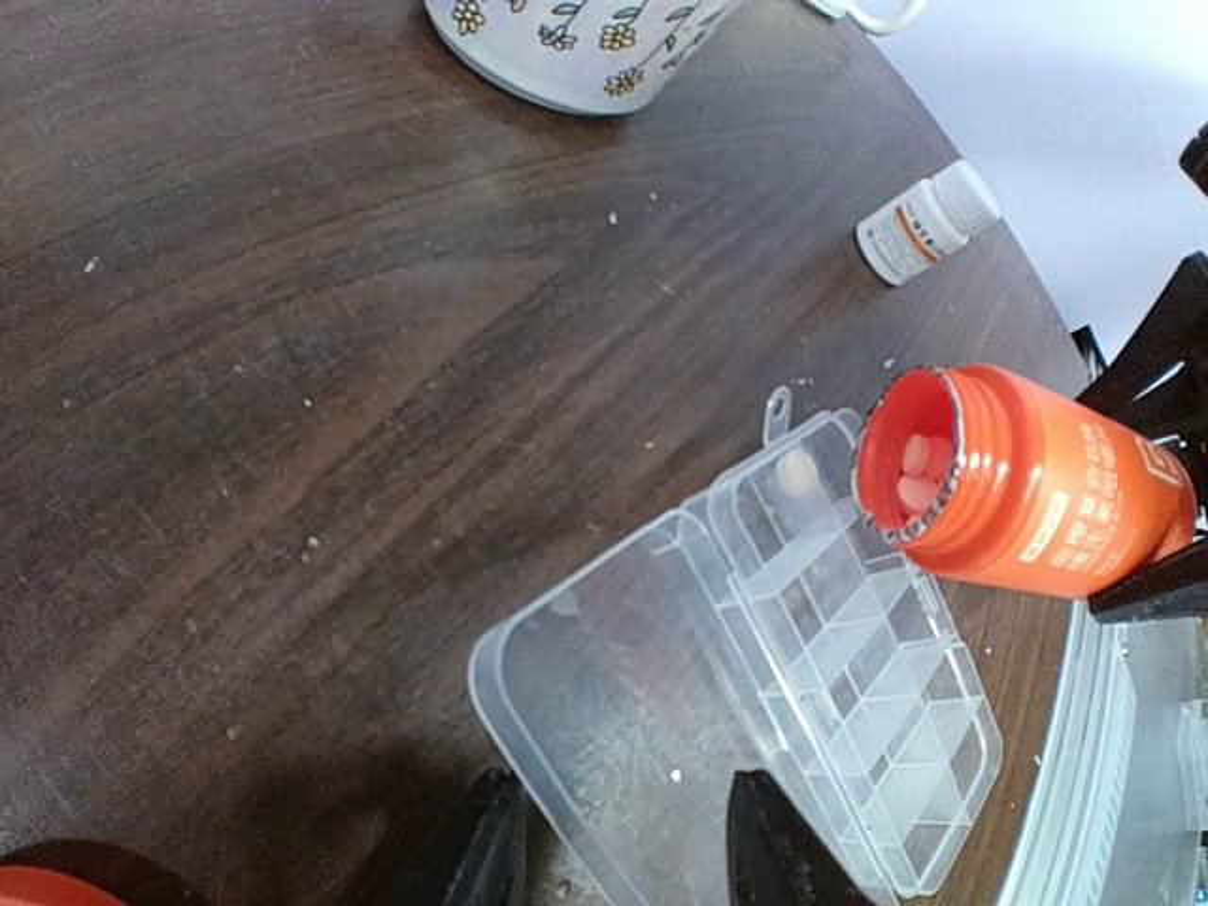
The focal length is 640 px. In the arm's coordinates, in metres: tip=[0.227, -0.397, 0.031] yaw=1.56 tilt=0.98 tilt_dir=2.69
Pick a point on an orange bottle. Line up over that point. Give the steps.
Orange bottle: pixel (1050, 501)
Where the gripper would land: (565, 792)
Error right in the picture ≈ 0.078 m
Error up in the picture ≈ 0.053 m
Picture right, in the arm's axes = (cos(yaw), sin(yaw)) = (cos(1.56), sin(1.56)) = (0.011, 1.000)
Picture up, in the arm's axes = (-sin(yaw), cos(yaw)) = (-1.000, 0.011)
Move = error right * picture right + error up * picture up = 0.078 * (0.011, 1.000) + 0.053 * (-1.000, 0.011) = (-0.052, 0.079) m
Goal = tip + move = (0.227, -0.397) + (-0.052, 0.079) = (0.175, -0.318) m
Distance to move = sqrt((-0.052)^2 + 0.079^2) = 0.095 m
Lined up to begin with (within 0.02 m)? 0.095 >= 0.02, so no
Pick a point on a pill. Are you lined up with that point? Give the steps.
Pill: pixel (916, 491)
Where the gripper would land: (565, 792)
Error right in the picture ≈ 0.061 m
Error up in the picture ≈ 0.061 m
Picture right, in the arm's axes = (cos(yaw), sin(yaw)) = (cos(1.56), sin(1.56)) = (0.011, 1.000)
Picture up, in the arm's axes = (-sin(yaw), cos(yaw)) = (-1.000, 0.011)
Move = error right * picture right + error up * picture up = 0.061 * (0.011, 1.000) + 0.061 * (-1.000, 0.011) = (-0.060, 0.062) m
Goal = tip + move = (0.227, -0.397) + (-0.060, 0.062) = (0.167, -0.335) m
Distance to move = sqrt((-0.060)^2 + 0.062^2) = 0.086 m
Lined up (within 0.02 m)? 0.086 >= 0.02, so no
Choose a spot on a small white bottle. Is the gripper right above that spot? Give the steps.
Small white bottle: pixel (940, 212)
Where the gripper would land: (565, 792)
Error right in the picture ≈ 0.132 m
Error up in the picture ≈ 0.194 m
Picture right, in the arm's axes = (cos(yaw), sin(yaw)) = (cos(1.56), sin(1.56)) = (0.011, 1.000)
Picture up, in the arm's axes = (-sin(yaw), cos(yaw)) = (-1.000, 0.011)
Move = error right * picture right + error up * picture up = 0.132 * (0.011, 1.000) + 0.194 * (-1.000, 0.011) = (-0.193, 0.134) m
Goal = tip + move = (0.227, -0.397) + (-0.193, 0.134) = (0.034, -0.263) m
Distance to move = sqrt((-0.193)^2 + 0.134^2) = 0.235 m
Lined up (within 0.02 m)? 0.235 >= 0.02, so no
